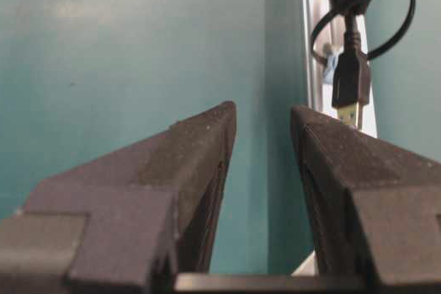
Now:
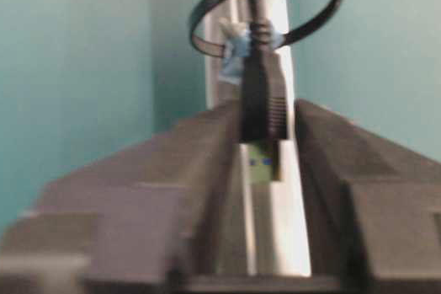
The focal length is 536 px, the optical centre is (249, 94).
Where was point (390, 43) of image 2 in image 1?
[436, 78]
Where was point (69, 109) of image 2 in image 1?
[206, 108]
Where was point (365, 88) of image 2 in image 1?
[419, 108]
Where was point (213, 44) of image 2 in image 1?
[319, 57]
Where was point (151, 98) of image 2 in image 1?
[265, 105]
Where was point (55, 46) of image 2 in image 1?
[198, 67]
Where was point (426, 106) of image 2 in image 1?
out of view
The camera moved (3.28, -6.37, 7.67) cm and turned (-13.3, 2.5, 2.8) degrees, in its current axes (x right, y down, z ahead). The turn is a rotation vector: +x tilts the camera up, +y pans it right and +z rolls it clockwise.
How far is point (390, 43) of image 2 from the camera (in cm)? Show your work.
In image 1: (436, 78)
Lens distortion: small
Corrected for the turn = (436, 78) rotated by (13.3, -2.5, -2.8) degrees = (412, -57)
Shift in y = -57 - 43 = -100 px
Pixels from centre = -57 - 94 = -151 px
Depth = (focal length · move down - pixels from centre · move ahead) / shift = (536 · (-6.37) - (-151) · 7.67) / (-100) = (-3414.32 - (-1158.17)) / (-100) = -2256.15 / (-100) = 22.6 cm
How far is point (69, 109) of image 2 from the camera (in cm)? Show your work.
In image 1: (206, 108)
Lens distortion: small
Corrected for the turn = (206, 108) rotated by (13.3, -2.5, -2.8) degrees = (179, -15)
Shift in y = -15 - 109 = -124 px
Pixels from centre = -15 - 94 = -109 px
Depth = (focal length · move down - pixels from centre · move ahead) / shift = (536 · (-6.37) - (-109) · 7.67) / (-124) = (-3414.32 - (-836.03)) / (-124) = -2578.29 / (-124) = 20.8 cm
